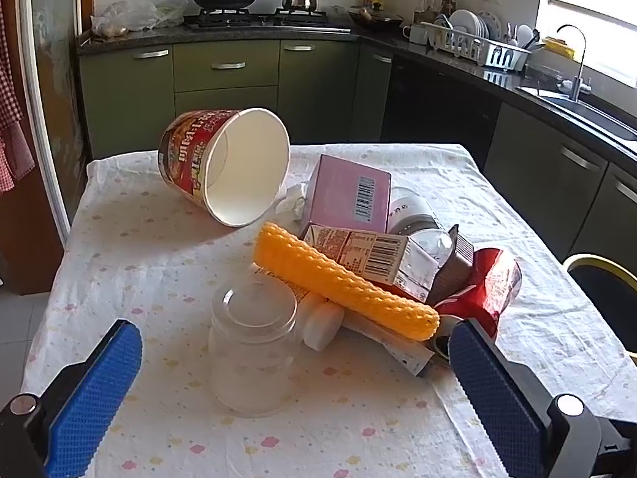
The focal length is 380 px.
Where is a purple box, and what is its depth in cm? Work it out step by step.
Location: (346, 192)
Endpoints: (306, 193), (389, 200)
Span in pixels = sqrt((389 - 306)**2 + (200 - 193)**2) = 83 px
Real span ~ 8.3 cm
Distance from the camera = focal length * real span / span in pixels = 380 * 8.3 / 83 = 38.0 cm
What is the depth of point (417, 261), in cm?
26.7
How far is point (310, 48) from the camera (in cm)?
156.6
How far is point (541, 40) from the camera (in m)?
1.193
